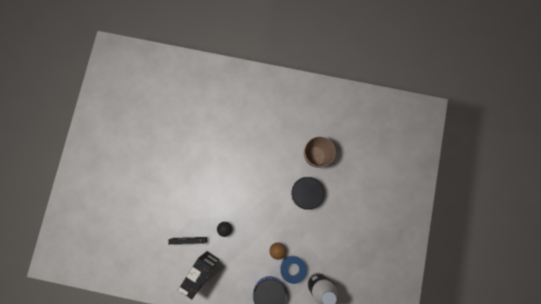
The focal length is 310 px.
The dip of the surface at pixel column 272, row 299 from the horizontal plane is 0 degrees.
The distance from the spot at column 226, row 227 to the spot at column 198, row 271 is 132 millimetres.
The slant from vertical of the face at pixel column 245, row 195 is 90 degrees.
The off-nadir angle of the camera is 10 degrees.
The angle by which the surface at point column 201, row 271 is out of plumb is 90 degrees.
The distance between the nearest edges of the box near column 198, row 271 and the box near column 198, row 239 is 22 millimetres.
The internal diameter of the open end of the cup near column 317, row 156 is 73 millimetres.
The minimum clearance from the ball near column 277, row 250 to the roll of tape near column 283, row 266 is 7 millimetres.
